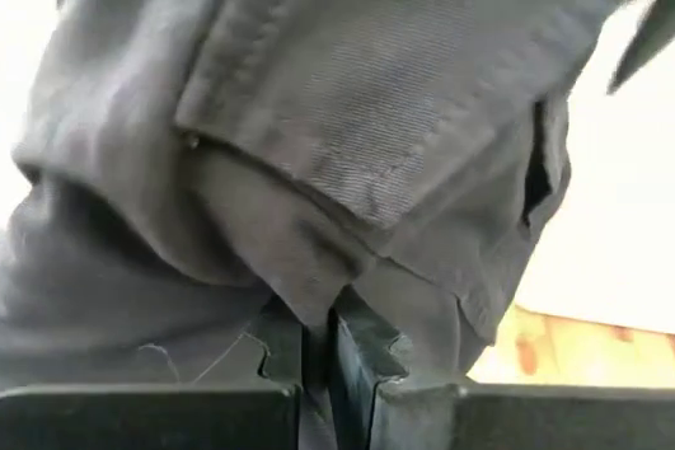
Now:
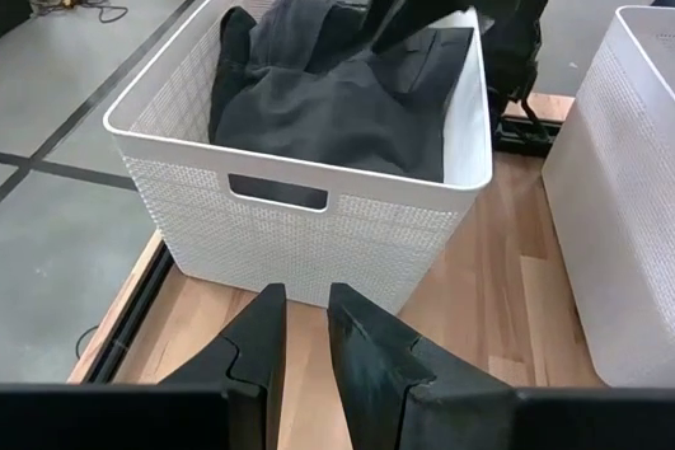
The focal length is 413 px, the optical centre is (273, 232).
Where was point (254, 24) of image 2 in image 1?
out of view
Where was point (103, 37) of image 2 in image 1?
out of view
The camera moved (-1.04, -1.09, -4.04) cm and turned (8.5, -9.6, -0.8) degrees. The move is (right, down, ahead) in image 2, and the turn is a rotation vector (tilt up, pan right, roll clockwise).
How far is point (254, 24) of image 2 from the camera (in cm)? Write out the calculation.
In image 1: out of view, so can't triangulate
Depth ≈ 48.4 cm
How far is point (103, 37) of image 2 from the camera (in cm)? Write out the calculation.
In image 1: out of view, so can't triangulate
Depth ≈ 286.3 cm
